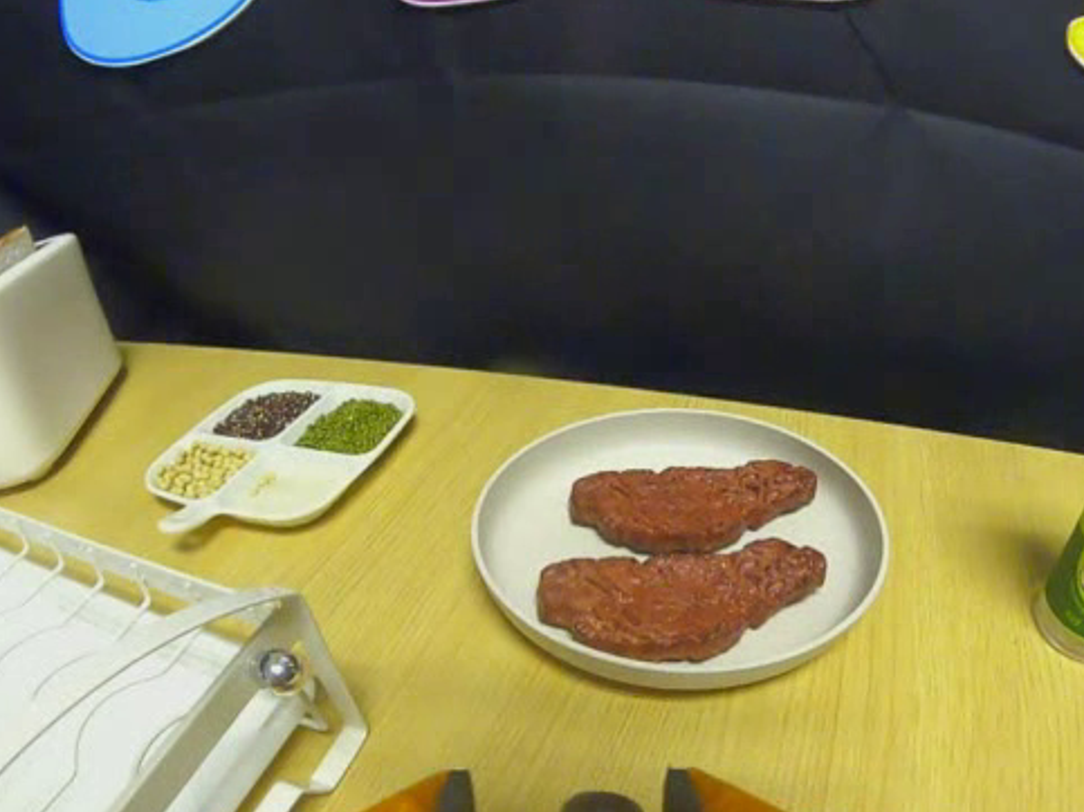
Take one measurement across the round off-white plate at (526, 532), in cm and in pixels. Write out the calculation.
Physical size ~ 19.6 cm
Opposite edges: (474, 549), (887, 549)
Size in the image = 887 - 474 = 413 px
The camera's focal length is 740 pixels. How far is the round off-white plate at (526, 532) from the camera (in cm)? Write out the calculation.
Distance = focal length * physical size / size in the image = 740 * 19.6 / 413 = 35.1 cm
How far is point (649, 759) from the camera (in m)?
0.263
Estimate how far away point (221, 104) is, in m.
0.482
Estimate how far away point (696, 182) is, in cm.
45.9
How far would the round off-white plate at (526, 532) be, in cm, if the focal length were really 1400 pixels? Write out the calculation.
Distance = focal length * physical size / size in the image = 1400 * 19.6 / 413 = 66.4 cm
